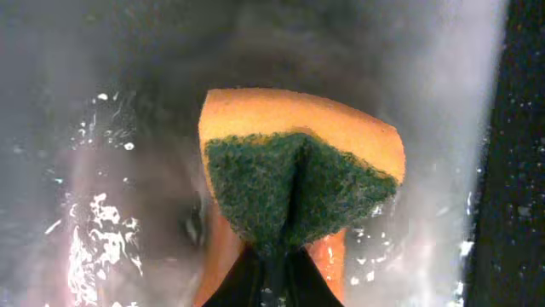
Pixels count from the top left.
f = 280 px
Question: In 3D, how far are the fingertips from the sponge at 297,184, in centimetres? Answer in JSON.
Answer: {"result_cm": 3.5}

